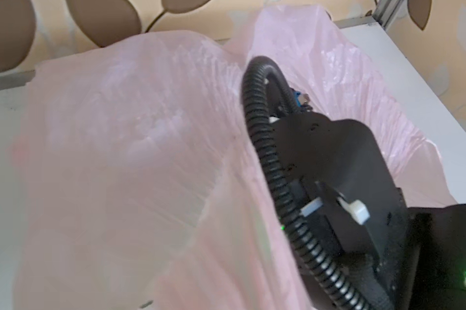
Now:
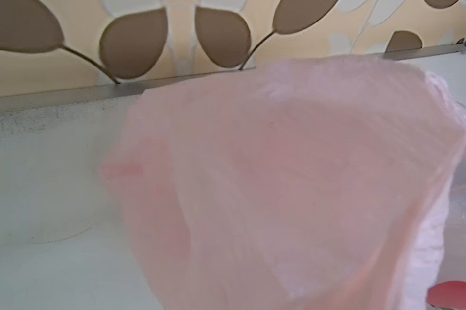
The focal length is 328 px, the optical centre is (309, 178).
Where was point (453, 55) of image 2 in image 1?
[361, 27]
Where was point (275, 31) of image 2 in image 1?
[167, 10]
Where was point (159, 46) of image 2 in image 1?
[28, 32]
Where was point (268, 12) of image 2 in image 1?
out of view
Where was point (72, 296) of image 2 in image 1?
out of view
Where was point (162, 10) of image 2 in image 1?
out of view
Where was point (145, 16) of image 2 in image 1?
out of view
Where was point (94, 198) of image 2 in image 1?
out of view
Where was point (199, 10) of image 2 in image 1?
out of view
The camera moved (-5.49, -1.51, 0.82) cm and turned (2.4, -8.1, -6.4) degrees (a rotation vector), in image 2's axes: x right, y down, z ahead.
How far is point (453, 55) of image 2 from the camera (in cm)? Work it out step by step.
Same point in image 1: (361, 27)
Lens distortion: small, but non-square pixels can throw off triangulation
Depth by eye ≈ 63.7 cm
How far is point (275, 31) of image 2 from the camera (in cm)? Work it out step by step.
Same point in image 1: (167, 10)
Lens distortion: small, but non-square pixels can throw off triangulation
Depth by eye ≈ 45.1 cm
